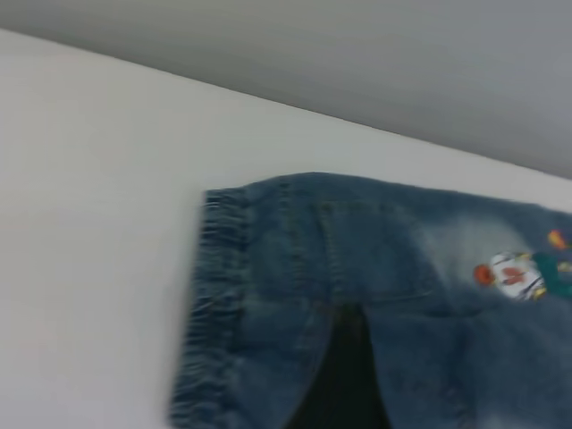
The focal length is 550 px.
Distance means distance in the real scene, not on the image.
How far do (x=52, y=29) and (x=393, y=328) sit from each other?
519mm

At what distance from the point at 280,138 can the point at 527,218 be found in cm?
33.0

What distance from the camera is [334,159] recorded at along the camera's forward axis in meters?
0.672

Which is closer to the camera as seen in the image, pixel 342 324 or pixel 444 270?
pixel 342 324

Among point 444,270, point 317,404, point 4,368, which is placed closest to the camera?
point 317,404

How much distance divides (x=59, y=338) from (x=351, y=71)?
0.466m

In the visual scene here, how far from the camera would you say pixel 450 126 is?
773 mm

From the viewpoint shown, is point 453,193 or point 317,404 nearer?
point 317,404

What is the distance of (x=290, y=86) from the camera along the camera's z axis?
722mm

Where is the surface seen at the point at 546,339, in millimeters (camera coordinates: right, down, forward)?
(263, 122, 571)

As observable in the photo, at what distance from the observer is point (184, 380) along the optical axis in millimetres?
436

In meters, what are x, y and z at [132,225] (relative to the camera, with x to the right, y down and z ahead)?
(-0.153, 0.004, 0.528)

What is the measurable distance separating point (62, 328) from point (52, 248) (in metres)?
0.078

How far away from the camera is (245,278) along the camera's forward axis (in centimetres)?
50.8

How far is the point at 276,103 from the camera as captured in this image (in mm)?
698

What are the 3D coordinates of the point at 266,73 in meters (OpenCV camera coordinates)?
(-0.032, -0.190, 0.706)

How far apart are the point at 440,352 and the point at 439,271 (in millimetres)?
100

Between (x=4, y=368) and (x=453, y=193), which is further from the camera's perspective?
(x=453, y=193)

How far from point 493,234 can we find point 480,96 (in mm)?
191

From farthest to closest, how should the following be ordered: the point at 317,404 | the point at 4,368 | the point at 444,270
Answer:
1. the point at 444,270
2. the point at 4,368
3. the point at 317,404

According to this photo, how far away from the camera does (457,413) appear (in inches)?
19.98

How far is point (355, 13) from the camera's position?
0.630 metres

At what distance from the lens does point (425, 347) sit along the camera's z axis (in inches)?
21.17
